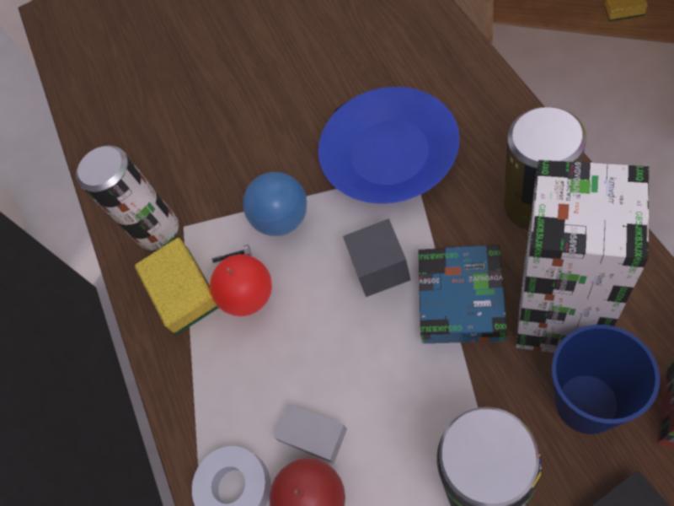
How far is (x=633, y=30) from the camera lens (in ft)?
5.47

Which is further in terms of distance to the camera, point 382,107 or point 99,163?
point 382,107

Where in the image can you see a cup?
(602, 379)

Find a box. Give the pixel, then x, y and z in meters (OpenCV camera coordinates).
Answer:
[462, 295], at (0.118, 0.040, 0.628)

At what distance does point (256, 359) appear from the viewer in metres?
0.67

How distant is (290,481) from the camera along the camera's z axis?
1.806 ft

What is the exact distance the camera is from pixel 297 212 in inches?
27.01

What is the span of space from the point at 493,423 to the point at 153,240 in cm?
43.5

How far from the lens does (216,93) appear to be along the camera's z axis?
840 millimetres

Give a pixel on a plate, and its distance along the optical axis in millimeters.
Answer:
(388, 145), 749 millimeters

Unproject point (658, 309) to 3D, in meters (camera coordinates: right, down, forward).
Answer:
(0.297, 0.052, 0.615)

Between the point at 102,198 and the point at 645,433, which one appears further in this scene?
the point at 102,198

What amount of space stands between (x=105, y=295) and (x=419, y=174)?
1.13m

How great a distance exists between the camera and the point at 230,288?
25.45 inches

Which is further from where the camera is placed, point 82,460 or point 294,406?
point 82,460

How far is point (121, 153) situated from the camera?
64.9cm

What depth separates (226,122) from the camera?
816 mm

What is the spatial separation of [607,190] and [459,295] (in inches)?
8.20

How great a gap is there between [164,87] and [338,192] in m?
0.30

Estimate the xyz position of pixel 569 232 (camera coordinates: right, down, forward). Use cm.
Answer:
(15.4, -1.4, 44.1)
